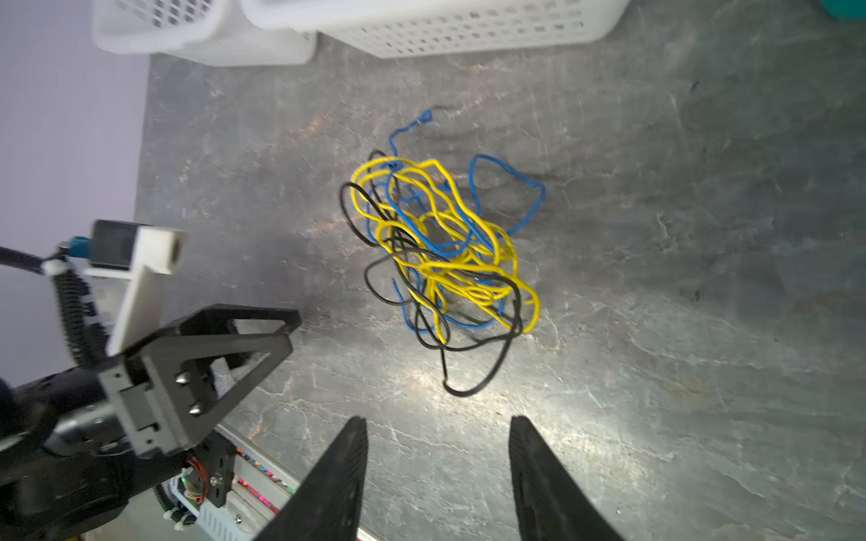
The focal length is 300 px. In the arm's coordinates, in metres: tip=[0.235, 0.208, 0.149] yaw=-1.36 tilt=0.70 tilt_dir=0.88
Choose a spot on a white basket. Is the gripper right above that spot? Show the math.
White basket: pixel (203, 30)
Spot straight below the gripper: (523, 346)
Gap right in the image ≈ -0.208 m
Gap up in the image ≈ 0.218 m
Image right, in the arm's axes = (cos(yaw), sin(yaw)) = (cos(-1.36), sin(-1.36)) = (0.209, -0.978)
Image up, in the arm's axes = (-sin(yaw), cos(yaw)) = (0.978, 0.209)
Move = gap right × image right + gap up × image up = -0.208 × (0.209, -0.978) + 0.218 × (0.978, 0.209) = (0.170, 0.249) m
Goal = tip + move = (0.235, 0.208) + (0.170, 0.249) = (0.405, 0.457) m
Length of the move = √(0.170² + 0.249²) = 0.301 m
Lined up (within 0.02 m)? 0.301 ≥ 0.02, so no
